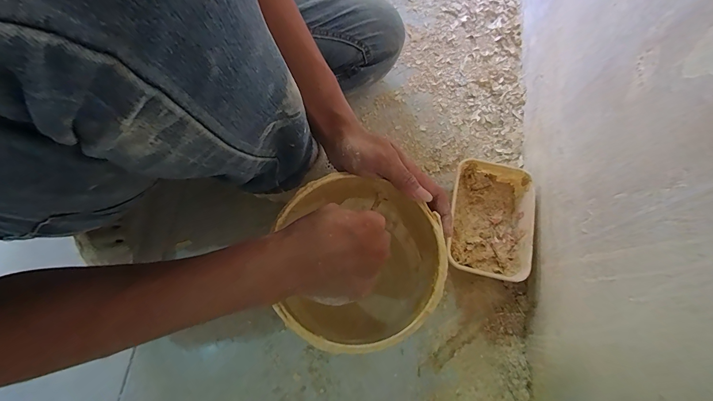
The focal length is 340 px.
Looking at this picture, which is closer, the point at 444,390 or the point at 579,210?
the point at 579,210

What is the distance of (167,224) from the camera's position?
55.2 centimetres

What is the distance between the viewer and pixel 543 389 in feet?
1.405

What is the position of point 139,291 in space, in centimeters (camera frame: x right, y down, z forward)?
(-15.5, 6.5, 23.9)

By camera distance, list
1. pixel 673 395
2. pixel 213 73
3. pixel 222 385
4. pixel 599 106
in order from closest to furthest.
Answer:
pixel 213 73, pixel 673 395, pixel 599 106, pixel 222 385

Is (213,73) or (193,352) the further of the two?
(193,352)

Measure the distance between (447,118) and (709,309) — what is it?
0.438m

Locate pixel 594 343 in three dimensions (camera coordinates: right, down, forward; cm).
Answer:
(24.8, 14.9, 34.9)

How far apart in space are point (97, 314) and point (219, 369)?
275 millimetres

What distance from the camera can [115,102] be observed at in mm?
126

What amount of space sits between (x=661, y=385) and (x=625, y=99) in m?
0.278

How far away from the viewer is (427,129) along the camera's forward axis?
1.969ft

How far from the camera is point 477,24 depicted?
0.687 m

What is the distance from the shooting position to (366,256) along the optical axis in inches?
11.12

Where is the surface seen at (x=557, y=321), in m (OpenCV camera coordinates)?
(0.251, 0.152, 0.419)

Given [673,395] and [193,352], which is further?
[193,352]

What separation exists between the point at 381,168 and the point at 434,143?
0.276 meters

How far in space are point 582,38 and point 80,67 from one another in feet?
1.858

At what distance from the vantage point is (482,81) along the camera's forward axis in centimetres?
63.2

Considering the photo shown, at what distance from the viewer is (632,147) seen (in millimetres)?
345

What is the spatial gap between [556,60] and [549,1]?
0.479ft

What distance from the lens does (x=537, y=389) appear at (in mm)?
438

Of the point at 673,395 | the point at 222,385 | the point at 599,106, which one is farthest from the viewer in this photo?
the point at 222,385
